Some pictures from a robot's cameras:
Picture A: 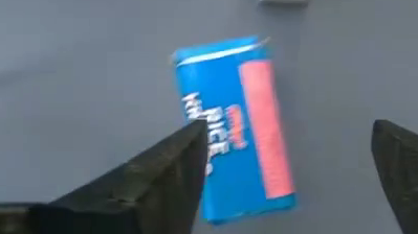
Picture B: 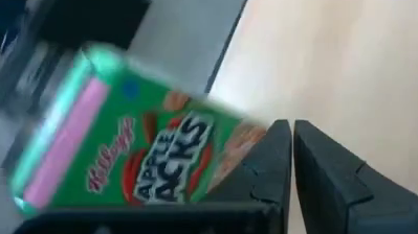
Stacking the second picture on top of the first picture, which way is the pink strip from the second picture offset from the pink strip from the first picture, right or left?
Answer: left
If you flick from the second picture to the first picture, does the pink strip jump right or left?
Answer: right
